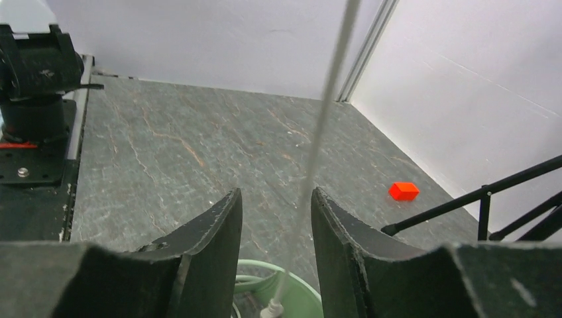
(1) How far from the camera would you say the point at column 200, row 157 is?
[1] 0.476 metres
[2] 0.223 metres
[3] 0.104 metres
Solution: 1
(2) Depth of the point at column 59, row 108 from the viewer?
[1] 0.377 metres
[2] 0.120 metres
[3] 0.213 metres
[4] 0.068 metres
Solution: 1
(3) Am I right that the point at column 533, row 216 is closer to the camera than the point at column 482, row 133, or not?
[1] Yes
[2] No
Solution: 1
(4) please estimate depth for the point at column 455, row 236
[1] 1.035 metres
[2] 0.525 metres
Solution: 2
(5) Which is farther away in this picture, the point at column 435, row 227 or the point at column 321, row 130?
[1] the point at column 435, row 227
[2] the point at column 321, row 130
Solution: 2
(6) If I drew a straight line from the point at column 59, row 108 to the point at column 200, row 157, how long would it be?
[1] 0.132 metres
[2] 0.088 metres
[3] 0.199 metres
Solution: 3
